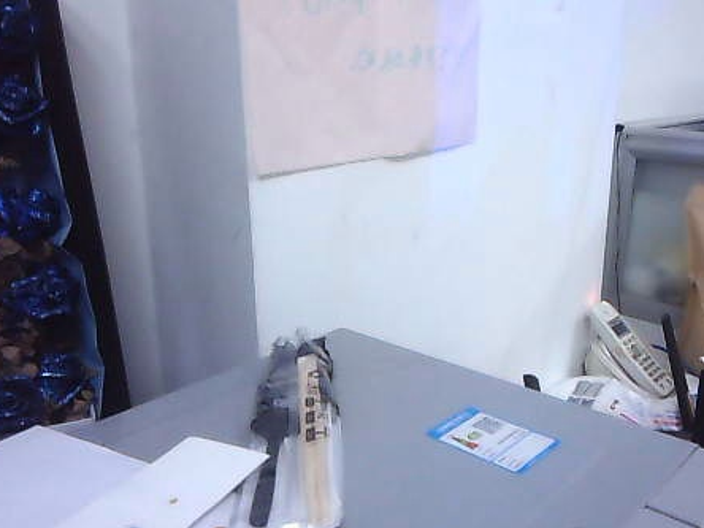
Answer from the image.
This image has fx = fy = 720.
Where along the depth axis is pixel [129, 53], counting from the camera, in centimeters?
around 71.1 cm
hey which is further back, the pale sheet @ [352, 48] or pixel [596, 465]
the pale sheet @ [352, 48]
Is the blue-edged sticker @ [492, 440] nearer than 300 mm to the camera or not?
no
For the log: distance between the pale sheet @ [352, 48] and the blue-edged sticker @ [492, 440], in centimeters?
around 38.8 cm
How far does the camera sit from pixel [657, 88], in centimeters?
around 132.1 cm
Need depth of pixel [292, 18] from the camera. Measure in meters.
around 0.601 m
